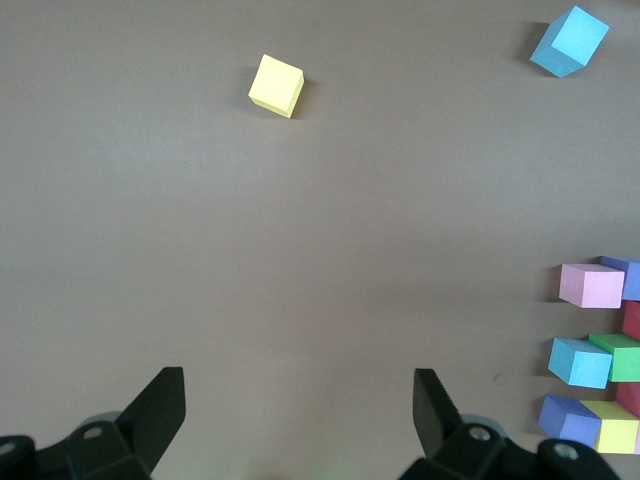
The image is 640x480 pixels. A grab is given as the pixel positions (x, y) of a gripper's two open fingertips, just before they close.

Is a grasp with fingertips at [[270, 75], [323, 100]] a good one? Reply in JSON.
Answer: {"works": false, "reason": "finger_hits_object"}

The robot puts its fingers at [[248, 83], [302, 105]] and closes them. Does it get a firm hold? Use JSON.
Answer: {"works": true}

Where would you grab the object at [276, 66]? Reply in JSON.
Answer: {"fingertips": [[253, 78], [302, 100]]}

